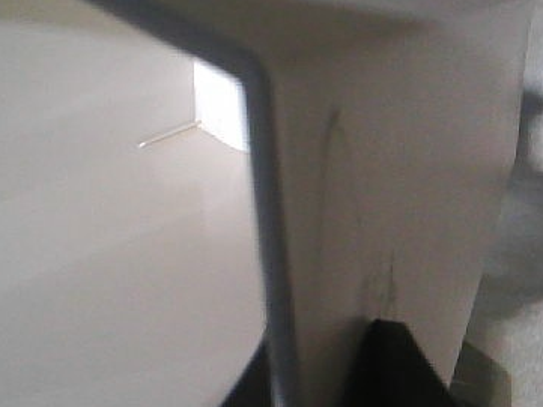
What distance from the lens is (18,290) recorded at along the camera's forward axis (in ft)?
1.213

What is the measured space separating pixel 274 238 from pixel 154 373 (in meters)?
0.253

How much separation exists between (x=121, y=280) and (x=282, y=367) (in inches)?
12.06

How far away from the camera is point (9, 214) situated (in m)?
0.420

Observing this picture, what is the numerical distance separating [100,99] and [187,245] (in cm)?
11.5

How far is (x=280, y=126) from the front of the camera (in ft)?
0.243

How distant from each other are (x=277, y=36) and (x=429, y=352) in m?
0.119

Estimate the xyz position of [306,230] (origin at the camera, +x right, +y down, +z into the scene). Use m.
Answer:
(0.004, 0.003, 0.086)

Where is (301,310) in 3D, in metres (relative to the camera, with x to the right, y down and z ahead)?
(0.004, 0.013, 0.089)

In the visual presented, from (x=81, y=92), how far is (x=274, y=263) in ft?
1.310

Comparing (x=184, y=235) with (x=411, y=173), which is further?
(x=184, y=235)

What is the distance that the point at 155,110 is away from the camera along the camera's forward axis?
519 mm

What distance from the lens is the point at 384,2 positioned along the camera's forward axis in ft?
0.457

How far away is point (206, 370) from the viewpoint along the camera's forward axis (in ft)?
1.054

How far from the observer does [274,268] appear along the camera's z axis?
8.2 centimetres

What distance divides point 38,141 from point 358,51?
36.7 cm

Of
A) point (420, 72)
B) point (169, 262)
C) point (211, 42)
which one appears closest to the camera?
point (211, 42)

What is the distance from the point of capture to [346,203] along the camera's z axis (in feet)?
0.333

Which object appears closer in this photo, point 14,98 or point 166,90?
point 14,98

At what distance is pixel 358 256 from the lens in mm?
111

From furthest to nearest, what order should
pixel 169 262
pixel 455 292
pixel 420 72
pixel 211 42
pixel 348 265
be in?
pixel 169 262, pixel 455 292, pixel 420 72, pixel 348 265, pixel 211 42

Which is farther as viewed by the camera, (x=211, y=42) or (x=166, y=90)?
(x=166, y=90)

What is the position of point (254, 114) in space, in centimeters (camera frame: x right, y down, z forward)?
(-0.2, -0.9, 7.2)
